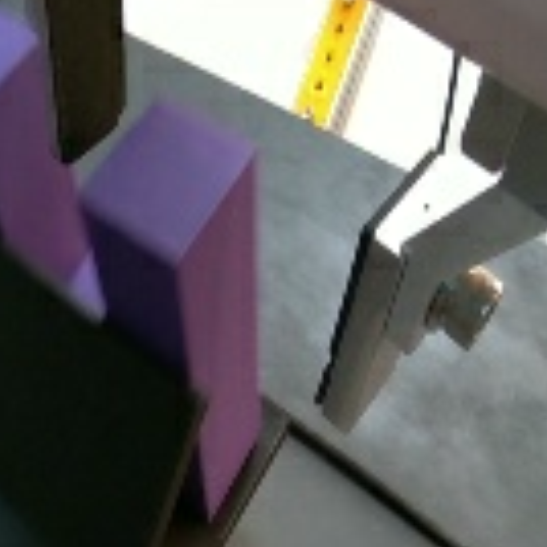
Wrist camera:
Q1. Depth reading at the surface at x=165, y=251, in millimeters? Just the number.
A1. 135

Q2. Which one is farther, camera-wise: the surface at x=22, y=185 or the surface at x=100, y=6?
A2. surface at x=22, y=185

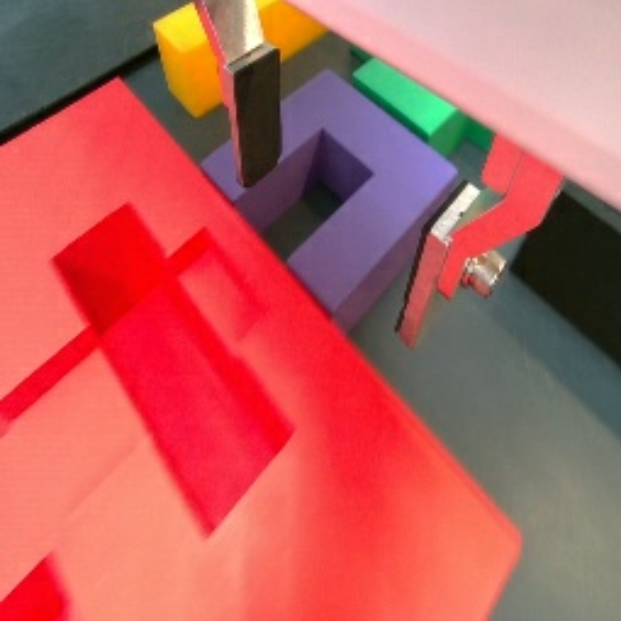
Q3. Depth reading at the surface at x=456, y=532, in millimeters? Just the number.
A3. 108

Q4. Which one is farther, camera-wise: the surface at x=164, y=293 or the surface at x=166, y=217?
A4. surface at x=164, y=293

